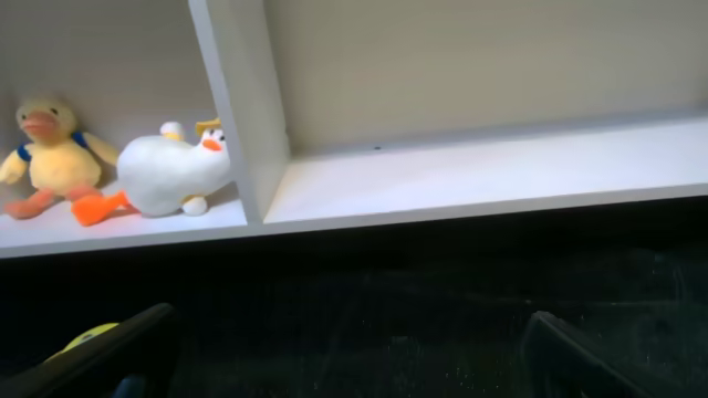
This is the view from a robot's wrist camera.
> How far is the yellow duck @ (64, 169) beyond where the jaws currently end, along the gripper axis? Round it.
roughly 0.29 m
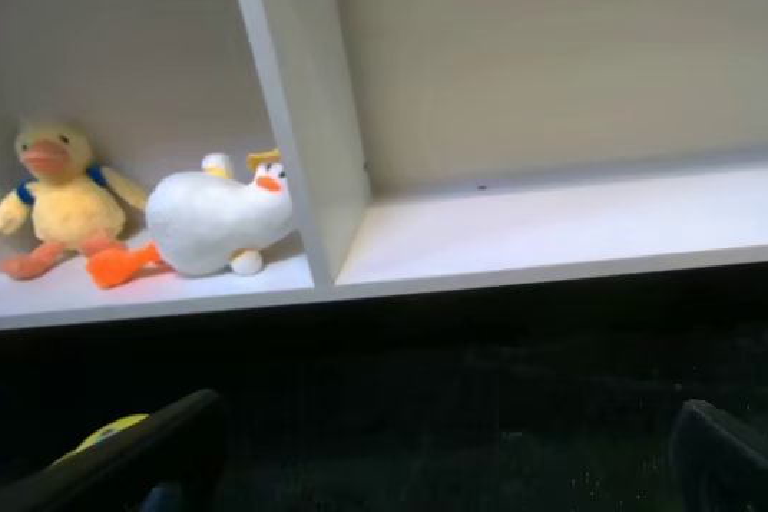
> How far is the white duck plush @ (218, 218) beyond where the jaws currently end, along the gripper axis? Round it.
roughly 0.22 m
